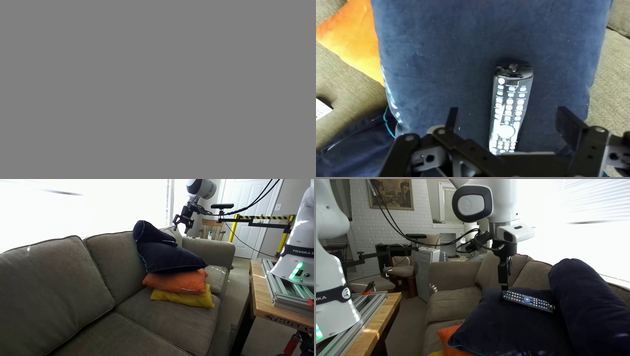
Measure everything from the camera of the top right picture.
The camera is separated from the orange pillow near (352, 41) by 14 inches.
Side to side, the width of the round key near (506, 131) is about 1 inch.
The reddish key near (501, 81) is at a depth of 9 inches.
